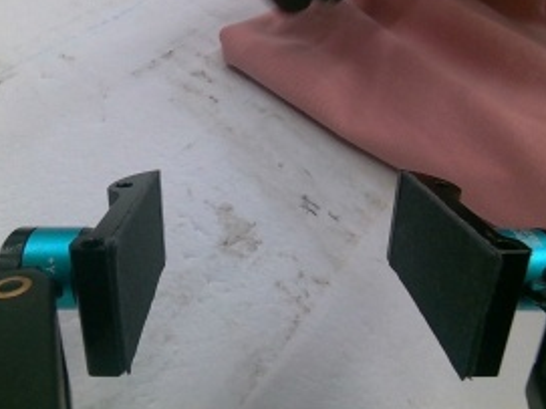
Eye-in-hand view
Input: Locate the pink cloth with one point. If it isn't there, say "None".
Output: (478, 87)
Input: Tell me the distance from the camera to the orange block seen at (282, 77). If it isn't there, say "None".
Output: None
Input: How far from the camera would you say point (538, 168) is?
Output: 6.8 in
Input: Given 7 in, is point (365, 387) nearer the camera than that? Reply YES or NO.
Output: YES
